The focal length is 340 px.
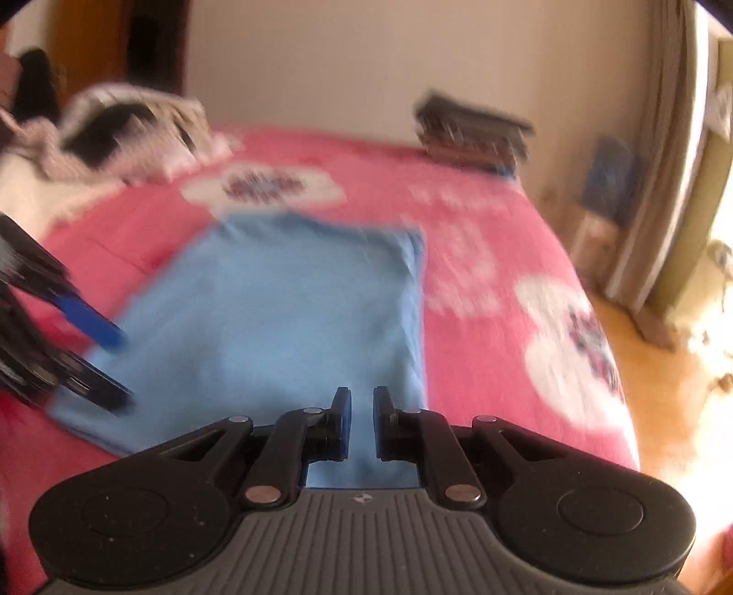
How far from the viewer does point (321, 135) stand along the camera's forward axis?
0.871 metres

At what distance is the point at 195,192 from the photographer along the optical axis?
0.441 meters

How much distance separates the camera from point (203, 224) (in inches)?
14.53

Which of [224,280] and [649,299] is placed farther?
[649,299]

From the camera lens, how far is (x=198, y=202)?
0.414m

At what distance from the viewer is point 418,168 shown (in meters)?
0.663

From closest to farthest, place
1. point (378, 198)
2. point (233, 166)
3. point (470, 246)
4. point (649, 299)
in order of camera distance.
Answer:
point (470, 246) → point (378, 198) → point (233, 166) → point (649, 299)

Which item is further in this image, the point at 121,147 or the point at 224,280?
the point at 121,147

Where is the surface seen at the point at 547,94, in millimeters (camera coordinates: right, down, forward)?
(878, -1061, 1217)

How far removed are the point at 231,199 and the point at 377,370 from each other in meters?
0.358

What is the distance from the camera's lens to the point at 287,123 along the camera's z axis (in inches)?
63.16

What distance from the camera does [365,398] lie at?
7.30 inches

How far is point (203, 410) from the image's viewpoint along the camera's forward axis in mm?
168

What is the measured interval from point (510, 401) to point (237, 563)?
0.692 feet

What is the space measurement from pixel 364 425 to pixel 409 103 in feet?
5.504

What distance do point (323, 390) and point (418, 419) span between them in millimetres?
105

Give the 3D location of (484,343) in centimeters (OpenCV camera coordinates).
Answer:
(9.3, 2.3, 25.4)

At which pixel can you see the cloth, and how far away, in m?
(284, 311), 0.239 m
